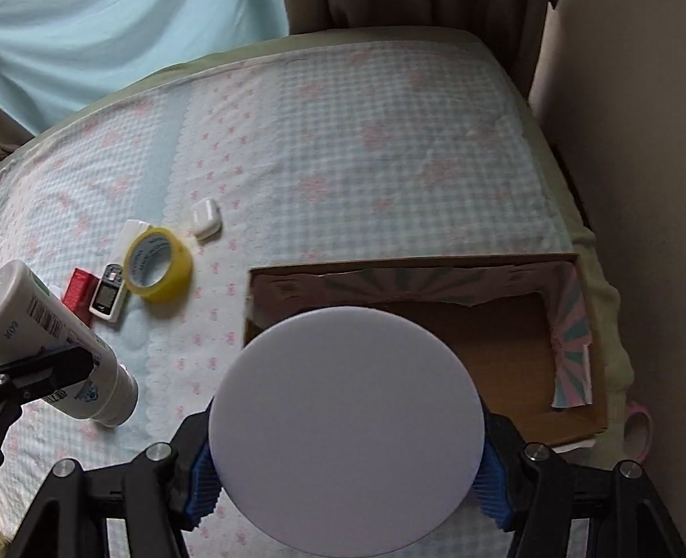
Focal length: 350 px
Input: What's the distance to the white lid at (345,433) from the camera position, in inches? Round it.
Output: About 3 in
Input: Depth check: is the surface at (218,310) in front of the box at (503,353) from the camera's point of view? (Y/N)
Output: N
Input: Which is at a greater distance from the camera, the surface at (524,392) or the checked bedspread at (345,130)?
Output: The checked bedspread at (345,130)
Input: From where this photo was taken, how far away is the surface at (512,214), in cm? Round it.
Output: About 41 cm
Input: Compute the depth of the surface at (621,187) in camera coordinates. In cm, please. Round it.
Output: About 45 cm
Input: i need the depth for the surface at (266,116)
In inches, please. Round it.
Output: About 20 in
